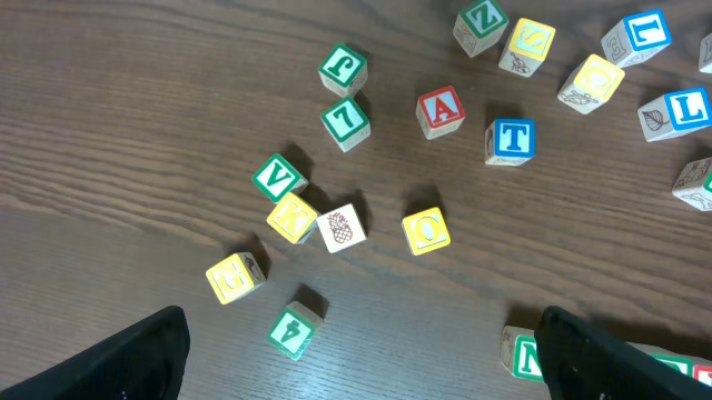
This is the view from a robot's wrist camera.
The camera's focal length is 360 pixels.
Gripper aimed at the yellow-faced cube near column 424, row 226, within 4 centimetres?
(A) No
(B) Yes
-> (A) No
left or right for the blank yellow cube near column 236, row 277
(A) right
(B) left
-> (B) left
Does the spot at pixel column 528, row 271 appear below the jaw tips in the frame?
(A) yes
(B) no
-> (B) no
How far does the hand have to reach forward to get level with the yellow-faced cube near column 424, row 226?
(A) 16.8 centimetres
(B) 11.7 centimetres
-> (A) 16.8 centimetres
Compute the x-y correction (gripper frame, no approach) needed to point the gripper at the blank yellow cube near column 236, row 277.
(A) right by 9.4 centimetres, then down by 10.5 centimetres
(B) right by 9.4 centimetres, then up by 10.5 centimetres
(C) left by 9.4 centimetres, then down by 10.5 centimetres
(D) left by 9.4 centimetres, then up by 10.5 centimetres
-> (C) left by 9.4 centimetres, then down by 10.5 centimetres
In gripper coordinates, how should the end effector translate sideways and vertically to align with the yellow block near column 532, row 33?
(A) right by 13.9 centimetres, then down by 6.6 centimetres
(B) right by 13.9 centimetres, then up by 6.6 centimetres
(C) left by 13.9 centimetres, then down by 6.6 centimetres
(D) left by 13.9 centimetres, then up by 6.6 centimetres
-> (B) right by 13.9 centimetres, then up by 6.6 centimetres
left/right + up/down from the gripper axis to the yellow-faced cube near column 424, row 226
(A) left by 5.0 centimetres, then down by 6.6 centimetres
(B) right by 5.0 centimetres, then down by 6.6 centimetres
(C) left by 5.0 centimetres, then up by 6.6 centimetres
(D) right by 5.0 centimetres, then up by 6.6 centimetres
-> (B) right by 5.0 centimetres, then down by 6.6 centimetres
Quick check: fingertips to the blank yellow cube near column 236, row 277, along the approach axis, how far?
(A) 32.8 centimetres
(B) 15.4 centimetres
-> (B) 15.4 centimetres
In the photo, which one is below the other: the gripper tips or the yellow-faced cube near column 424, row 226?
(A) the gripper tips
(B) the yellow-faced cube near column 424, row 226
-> (A) the gripper tips
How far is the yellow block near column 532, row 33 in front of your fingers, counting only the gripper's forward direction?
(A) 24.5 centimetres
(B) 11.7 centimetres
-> (A) 24.5 centimetres
